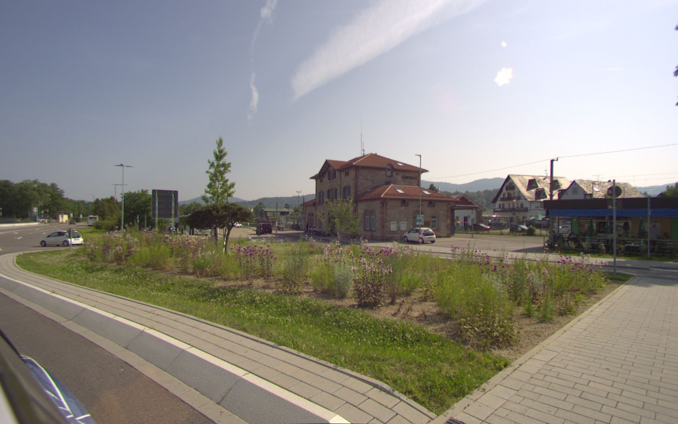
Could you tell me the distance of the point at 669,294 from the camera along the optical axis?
8242mm

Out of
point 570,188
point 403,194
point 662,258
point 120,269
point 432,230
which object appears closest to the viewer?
point 120,269

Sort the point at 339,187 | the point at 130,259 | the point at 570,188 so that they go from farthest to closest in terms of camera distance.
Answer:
the point at 570,188, the point at 339,187, the point at 130,259

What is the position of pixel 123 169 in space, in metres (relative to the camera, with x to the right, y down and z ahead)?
(-22.75, -4.37, 38.07)

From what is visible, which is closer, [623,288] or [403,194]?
[623,288]

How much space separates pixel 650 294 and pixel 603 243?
62.3 ft

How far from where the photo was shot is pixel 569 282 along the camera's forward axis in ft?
25.7

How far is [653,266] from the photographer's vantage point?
15865 mm

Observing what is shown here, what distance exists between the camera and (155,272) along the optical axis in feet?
31.6

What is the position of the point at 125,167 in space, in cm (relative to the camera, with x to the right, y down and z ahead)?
(-2260, -459, 3831)

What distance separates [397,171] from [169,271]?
38076 millimetres

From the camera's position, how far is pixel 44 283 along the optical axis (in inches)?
308

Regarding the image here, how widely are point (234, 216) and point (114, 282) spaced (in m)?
5.97

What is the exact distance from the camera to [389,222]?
123 ft

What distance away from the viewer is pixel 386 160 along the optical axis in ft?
154

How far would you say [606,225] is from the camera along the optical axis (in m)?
27.8

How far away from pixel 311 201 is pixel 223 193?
3750 centimetres

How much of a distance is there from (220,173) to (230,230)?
8145mm

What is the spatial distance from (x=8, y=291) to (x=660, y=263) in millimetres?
24389

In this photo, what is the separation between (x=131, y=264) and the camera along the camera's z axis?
11.6 metres

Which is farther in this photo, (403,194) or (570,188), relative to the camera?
(570,188)

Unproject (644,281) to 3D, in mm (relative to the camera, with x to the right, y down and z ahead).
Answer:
(9350, 2046, 10589)

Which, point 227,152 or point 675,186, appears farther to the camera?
point 675,186
